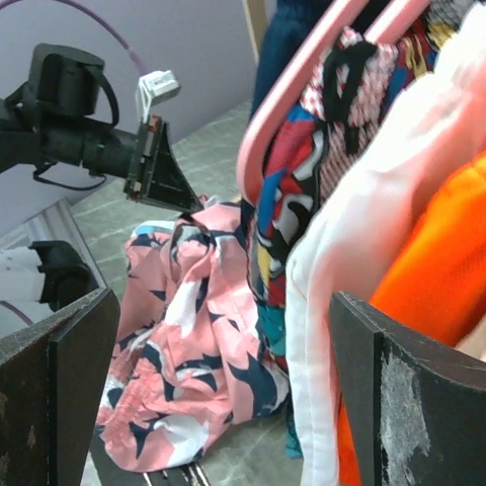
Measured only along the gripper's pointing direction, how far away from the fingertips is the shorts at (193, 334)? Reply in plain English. About 168 mm.
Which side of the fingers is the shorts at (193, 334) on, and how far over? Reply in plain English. Roughly 50 mm to the left.
